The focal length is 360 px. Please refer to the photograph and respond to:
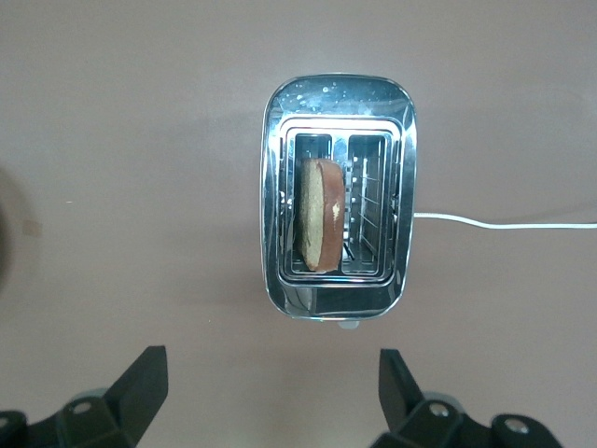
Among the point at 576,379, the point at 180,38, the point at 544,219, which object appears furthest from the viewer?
the point at 576,379

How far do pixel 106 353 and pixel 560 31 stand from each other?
2.741 feet

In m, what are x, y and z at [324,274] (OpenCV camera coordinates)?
(0.024, 0.051, 0.376)

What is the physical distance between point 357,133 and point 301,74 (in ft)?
0.700

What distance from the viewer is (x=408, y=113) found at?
0.343 meters

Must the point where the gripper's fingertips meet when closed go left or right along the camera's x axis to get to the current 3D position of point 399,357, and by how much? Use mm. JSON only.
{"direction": "right", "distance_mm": 49}

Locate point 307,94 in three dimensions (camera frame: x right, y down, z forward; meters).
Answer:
(0.006, -0.123, 0.340)

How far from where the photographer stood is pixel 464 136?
527mm

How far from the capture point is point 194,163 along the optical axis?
20.90 inches

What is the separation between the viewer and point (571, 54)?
50.9 centimetres

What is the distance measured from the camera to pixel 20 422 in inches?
4.40

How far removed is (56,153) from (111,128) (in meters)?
0.092

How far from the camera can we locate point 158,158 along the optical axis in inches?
20.81

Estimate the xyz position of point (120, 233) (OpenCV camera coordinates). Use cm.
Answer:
(-27.4, 1.3, 54.7)

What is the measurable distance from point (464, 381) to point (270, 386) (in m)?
0.321

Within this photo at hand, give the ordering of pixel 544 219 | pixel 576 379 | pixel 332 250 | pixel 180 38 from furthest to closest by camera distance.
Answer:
pixel 576 379
pixel 544 219
pixel 180 38
pixel 332 250

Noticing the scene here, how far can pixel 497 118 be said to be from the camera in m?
0.523

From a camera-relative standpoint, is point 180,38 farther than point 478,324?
No

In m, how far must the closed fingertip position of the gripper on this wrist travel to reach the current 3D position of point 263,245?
0.212

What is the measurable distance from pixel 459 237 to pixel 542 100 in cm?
23.0

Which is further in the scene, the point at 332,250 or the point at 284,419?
the point at 284,419

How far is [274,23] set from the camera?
0.500m

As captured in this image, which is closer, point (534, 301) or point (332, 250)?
point (332, 250)

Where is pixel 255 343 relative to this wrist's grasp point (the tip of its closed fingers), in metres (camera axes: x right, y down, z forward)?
(-0.063, 0.131, 0.416)

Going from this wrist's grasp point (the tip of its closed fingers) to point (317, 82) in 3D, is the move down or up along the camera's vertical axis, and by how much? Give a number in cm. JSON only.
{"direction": "up", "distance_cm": 19.5}

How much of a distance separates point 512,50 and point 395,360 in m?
0.547

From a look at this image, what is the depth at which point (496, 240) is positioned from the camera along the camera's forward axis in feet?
1.816
